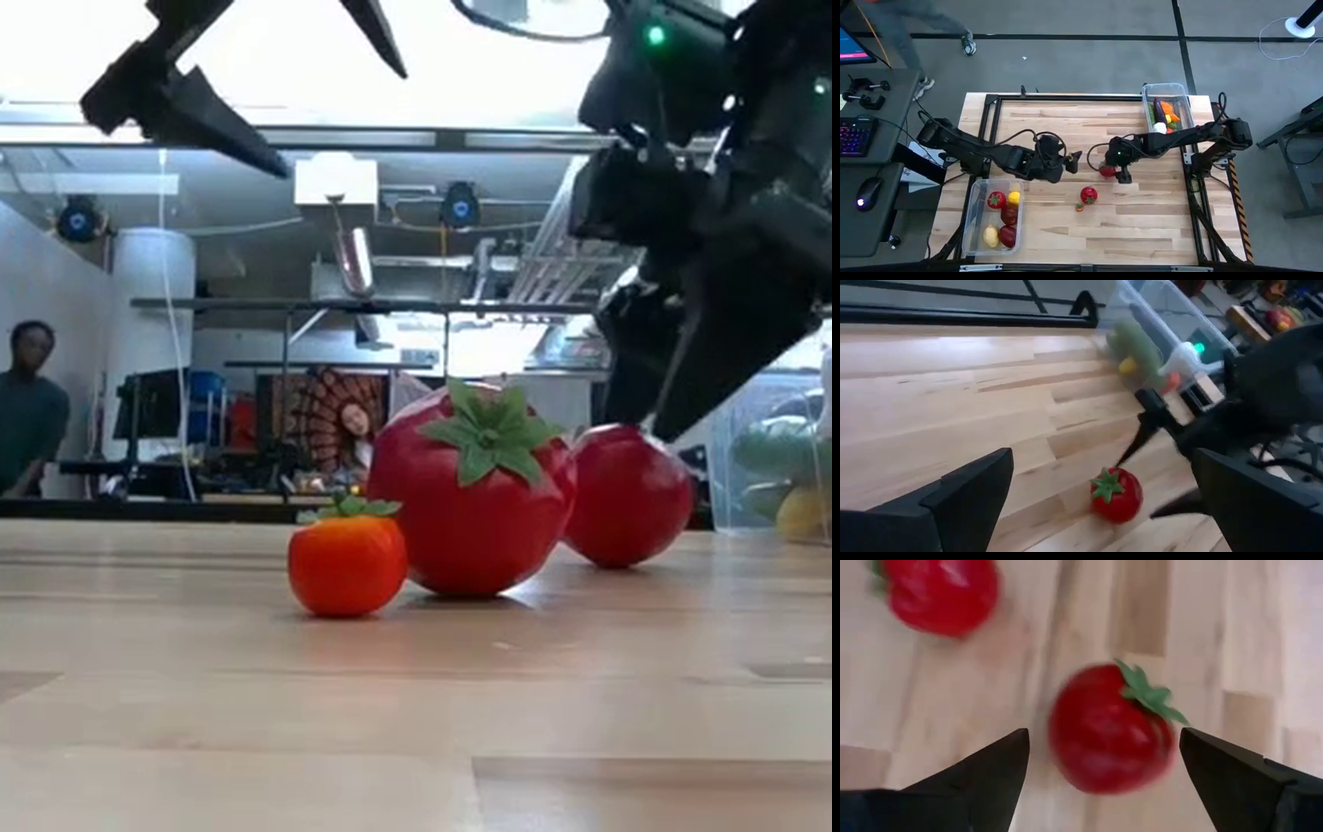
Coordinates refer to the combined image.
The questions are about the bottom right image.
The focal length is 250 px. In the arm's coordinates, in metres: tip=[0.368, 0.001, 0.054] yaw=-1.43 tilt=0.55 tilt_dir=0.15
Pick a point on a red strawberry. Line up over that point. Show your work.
Red strawberry: at (1110, 739)
Going straight down, the gripper lands at: (1110, 738)
Error right in the image ≈ 0.001 m
Error up in the image ≈ 0.000 m
Image right, in the arm's axes = (cos(yaw), sin(yaw)) = (cos(-1.43), sin(-1.43)) = (0.140, -0.990)
Image up, in the arm's axes = (-sin(yaw), cos(yaw)) = (0.990, 0.140)
Move = error right · image right + error up · image up = 0.001 · (0.140, -0.990) + 0.000 · (0.990, 0.140) = (0.000, -0.001) m
Target = tip + move = (0.368, 0.001) + (0.000, -0.001) = (0.368, 0.000) m
Length of the move = √(0.000² + (-0.001)²) = 0.001 m
Already lined up (within 0.02 m)? 0.001 < 0.02, so yes
